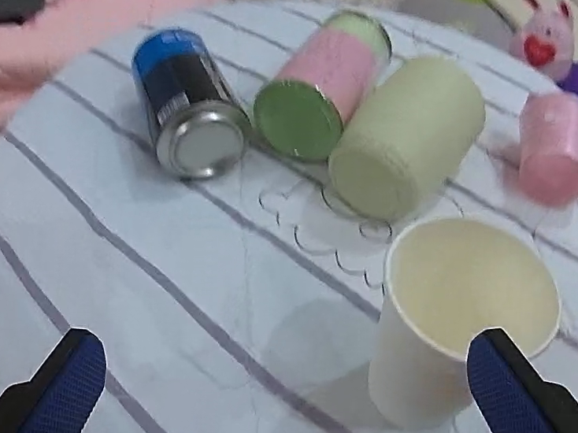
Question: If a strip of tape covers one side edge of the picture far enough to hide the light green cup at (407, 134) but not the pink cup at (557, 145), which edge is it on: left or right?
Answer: left

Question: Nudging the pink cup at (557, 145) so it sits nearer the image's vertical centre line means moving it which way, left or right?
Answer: left

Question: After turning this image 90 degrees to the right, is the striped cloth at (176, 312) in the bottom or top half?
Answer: top

